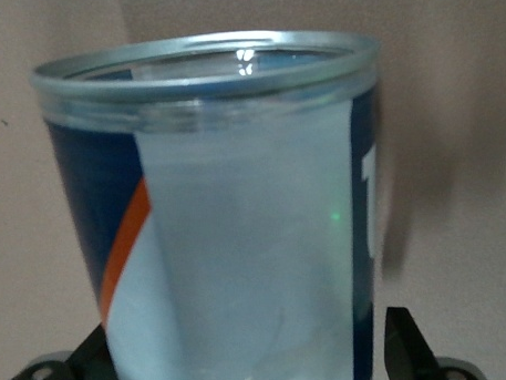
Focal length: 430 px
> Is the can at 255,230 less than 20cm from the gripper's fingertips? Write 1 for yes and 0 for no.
1
